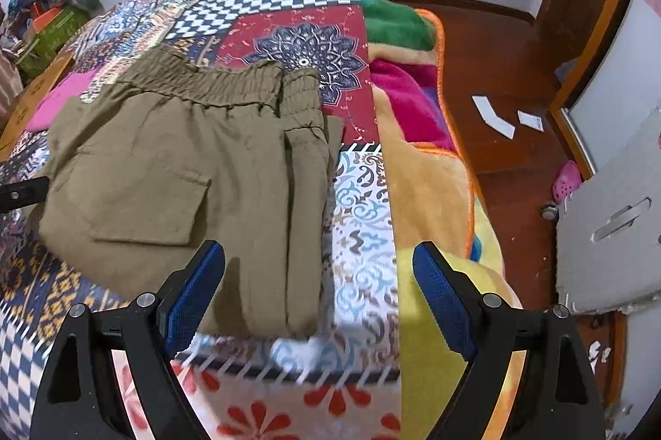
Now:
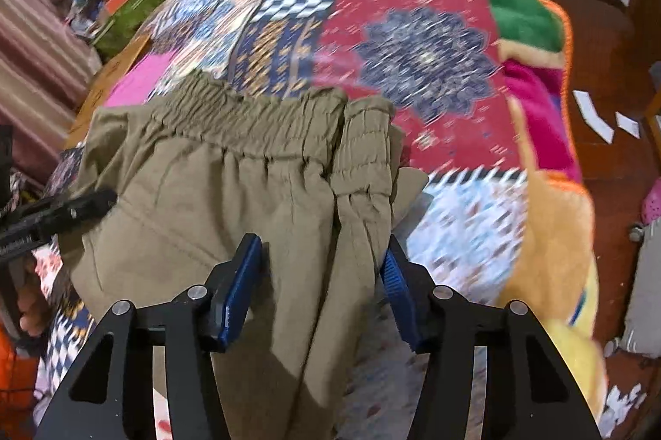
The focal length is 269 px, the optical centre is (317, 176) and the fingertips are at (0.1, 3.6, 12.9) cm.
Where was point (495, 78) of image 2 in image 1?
[362, 73]
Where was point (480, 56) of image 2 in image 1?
[350, 57]
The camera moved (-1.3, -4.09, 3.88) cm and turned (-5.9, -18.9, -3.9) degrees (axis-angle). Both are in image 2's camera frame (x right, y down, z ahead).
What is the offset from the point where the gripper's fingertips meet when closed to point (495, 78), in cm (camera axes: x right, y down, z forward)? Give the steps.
In image 1: (362, 73)
Lens distortion: too large to triangulate
Depth ≈ 16.9 cm
Right of the camera ≈ 14.2 cm
Down from the camera ≈ -7.8 cm
From the fingertips = (right, down, depth) - fingertips = (14.2, -7.8, 16.9) - (0.1, 3.6, 12.9) = (14.1, -11.4, 4.0) cm
Between the fingers? no
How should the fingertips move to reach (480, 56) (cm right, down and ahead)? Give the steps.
In image 1: (350, 57)
Lens distortion: too large to triangulate
Depth ≈ 17.5 cm
Right of the camera ≈ 13.4 cm
Down from the camera ≈ -9.8 cm
From the fingertips = (right, down, depth) - fingertips = (13.4, -9.8, 17.5) - (0.1, 3.6, 12.9) = (13.3, -13.4, 4.6) cm
Between the fingers? no
